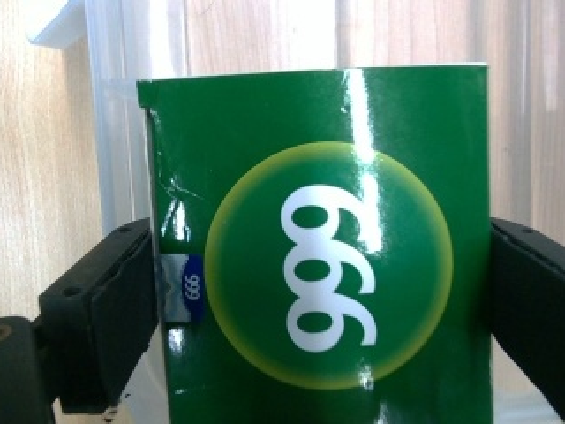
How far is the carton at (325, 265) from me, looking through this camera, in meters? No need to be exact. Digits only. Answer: 0.08
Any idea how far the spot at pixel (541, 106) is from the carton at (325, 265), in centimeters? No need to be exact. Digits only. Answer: 19
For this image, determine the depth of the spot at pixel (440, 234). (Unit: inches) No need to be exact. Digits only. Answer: 3
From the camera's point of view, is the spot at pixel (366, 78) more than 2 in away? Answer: Yes.
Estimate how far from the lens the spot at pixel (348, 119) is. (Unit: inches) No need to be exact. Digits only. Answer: 3
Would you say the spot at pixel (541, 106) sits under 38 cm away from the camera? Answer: Yes.
